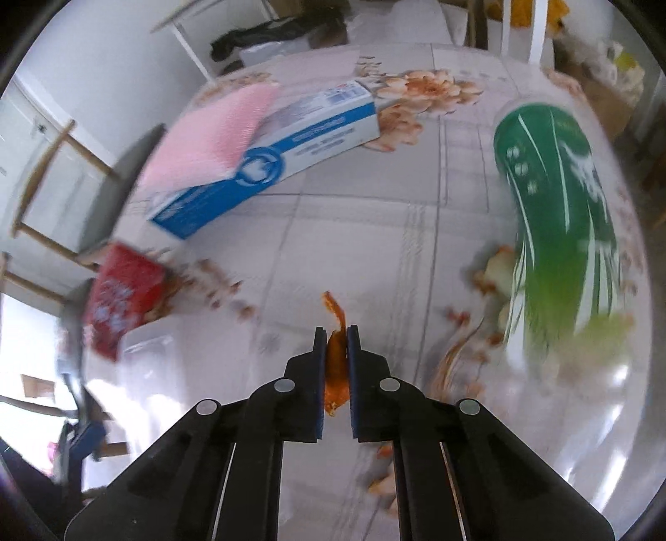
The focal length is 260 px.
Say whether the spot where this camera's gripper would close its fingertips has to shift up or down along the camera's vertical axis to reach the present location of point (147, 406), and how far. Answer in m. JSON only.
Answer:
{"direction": "down", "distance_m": 0.075}

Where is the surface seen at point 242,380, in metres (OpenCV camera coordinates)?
(-0.059, 0.066, 0.144)

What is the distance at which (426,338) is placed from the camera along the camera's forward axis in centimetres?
12.8

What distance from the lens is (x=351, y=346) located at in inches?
3.98

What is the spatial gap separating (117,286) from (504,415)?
0.255m

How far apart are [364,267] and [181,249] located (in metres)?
0.158

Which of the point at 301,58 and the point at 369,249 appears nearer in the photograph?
the point at 369,249

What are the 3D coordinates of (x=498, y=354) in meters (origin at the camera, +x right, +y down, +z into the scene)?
(0.087, 0.042, 0.115)

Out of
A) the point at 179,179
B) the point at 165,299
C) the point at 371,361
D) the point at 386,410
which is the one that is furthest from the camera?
the point at 165,299

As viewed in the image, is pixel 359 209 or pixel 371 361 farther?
pixel 359 209

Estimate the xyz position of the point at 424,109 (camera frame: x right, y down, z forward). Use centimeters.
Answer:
(7.7, -14.5, 18.3)

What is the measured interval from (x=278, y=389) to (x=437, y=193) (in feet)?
0.480

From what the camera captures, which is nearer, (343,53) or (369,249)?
(369,249)

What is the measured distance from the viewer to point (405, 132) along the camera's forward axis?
17.8 centimetres

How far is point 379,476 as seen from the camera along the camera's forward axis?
108mm

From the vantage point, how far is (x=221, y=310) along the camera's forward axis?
164 mm

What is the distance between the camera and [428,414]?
0.211 ft

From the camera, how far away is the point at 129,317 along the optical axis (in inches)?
5.47

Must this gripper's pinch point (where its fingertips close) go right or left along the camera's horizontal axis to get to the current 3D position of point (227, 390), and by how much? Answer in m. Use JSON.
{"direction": "left", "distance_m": 0.071}

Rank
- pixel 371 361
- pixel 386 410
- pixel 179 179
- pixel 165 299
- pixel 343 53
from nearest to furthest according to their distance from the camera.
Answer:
pixel 386 410, pixel 371 361, pixel 179 179, pixel 165 299, pixel 343 53

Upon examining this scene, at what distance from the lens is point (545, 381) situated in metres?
0.101

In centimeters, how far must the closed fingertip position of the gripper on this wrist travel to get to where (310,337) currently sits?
2.2

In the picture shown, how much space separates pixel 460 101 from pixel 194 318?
0.292 metres

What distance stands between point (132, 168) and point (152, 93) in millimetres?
938

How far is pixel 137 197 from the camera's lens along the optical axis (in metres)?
0.252

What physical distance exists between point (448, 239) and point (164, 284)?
0.201 m

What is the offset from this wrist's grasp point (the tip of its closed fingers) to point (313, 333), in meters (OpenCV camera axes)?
(-0.014, -0.004, 0.015)
